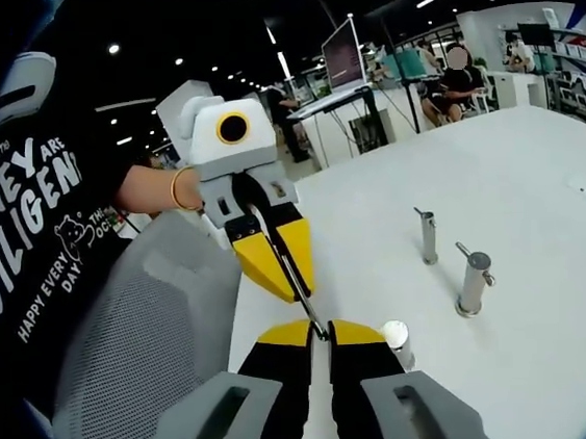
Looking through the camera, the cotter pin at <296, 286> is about 4.7 inches away.
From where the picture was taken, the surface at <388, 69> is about 58.6 inches away.
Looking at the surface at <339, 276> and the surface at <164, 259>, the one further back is the surface at <164, 259>.
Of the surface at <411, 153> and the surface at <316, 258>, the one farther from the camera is the surface at <411, 153>.
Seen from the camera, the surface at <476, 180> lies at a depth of 10.8 inches.
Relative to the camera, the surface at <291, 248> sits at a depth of 5.2 inches.
